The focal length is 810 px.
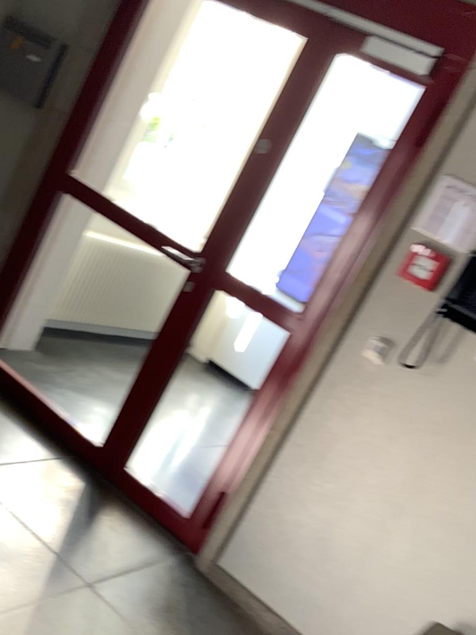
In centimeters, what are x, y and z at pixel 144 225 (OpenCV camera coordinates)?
(-44, -42, 380)

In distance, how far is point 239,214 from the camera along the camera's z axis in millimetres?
3416

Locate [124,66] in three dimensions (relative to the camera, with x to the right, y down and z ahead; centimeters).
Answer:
(-58, -129, 425)

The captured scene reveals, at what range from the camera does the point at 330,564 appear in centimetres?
303

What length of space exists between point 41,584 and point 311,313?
141 cm

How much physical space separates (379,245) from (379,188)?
0.74 feet

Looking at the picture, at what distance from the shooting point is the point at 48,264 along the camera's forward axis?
4472mm

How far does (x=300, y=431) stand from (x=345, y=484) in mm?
267

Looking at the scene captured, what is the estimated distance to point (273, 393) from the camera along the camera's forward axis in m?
3.27

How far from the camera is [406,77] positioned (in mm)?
3112

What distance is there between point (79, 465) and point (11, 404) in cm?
50

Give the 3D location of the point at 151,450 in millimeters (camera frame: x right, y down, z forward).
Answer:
(-471, 728, 4404)

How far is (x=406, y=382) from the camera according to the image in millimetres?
2968

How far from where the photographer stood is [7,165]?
160 inches

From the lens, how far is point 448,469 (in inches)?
113

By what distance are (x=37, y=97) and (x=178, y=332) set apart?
137 cm

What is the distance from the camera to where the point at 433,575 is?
2852 mm

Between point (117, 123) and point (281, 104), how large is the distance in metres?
1.35
